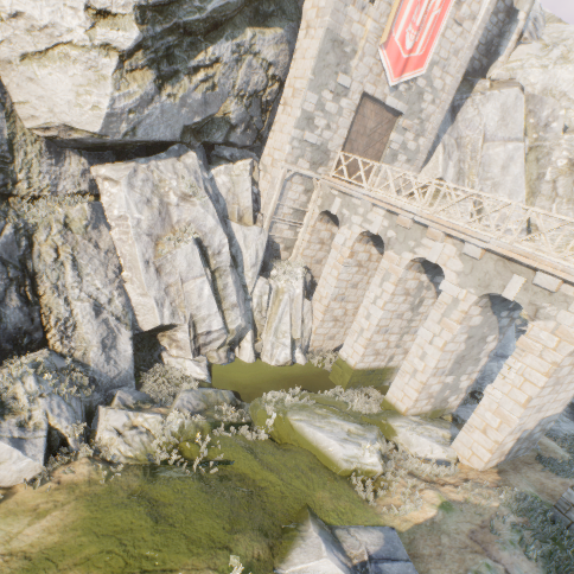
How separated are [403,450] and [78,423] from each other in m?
10.4

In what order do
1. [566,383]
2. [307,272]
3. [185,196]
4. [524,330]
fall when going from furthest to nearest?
[524,330], [307,272], [185,196], [566,383]

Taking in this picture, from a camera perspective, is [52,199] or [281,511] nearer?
[281,511]

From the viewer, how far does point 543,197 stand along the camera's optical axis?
25.8 m

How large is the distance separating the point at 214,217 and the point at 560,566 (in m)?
15.0

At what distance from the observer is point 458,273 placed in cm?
1349

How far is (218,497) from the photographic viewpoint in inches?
340

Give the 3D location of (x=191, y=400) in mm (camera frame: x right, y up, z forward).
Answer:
(-3241, -3856, 12370)

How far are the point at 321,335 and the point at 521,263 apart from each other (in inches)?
375

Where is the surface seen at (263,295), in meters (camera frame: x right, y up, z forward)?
(-1.14, -0.49, 17.98)

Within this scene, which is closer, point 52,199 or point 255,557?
point 255,557

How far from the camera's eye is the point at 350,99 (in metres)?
18.4

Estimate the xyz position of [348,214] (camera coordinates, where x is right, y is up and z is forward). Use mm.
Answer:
(2734, 3243, 17860)

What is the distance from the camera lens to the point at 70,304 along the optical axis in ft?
39.8

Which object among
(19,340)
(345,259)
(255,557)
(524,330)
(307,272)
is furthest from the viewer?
(524,330)

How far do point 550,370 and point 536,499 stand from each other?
369 centimetres

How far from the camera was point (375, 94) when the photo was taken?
19.0 meters

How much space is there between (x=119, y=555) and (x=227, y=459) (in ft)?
12.4

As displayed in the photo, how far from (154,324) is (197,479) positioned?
651cm

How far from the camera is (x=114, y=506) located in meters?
7.95

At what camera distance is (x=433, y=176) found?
23502 mm

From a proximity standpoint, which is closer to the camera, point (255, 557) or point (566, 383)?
point (255, 557)

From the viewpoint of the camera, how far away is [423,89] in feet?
67.0
